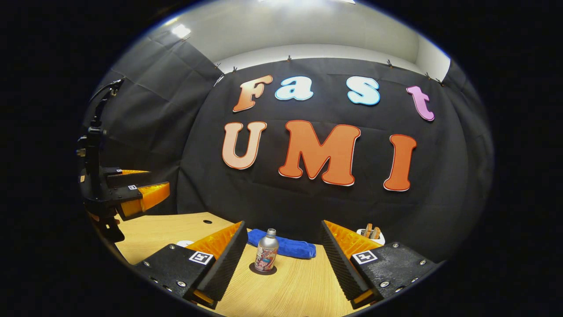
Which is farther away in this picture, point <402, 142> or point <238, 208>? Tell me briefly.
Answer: Point <238, 208> is the more distant one.
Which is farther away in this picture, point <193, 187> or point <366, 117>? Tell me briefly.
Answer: Point <193, 187> is the more distant one.
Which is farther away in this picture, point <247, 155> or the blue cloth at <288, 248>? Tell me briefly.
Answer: Point <247, 155> is the more distant one.
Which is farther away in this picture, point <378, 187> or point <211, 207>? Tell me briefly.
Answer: Point <211, 207> is the more distant one.
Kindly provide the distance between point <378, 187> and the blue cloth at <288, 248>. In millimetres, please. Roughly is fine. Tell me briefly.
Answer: Estimated: 505 millimeters.
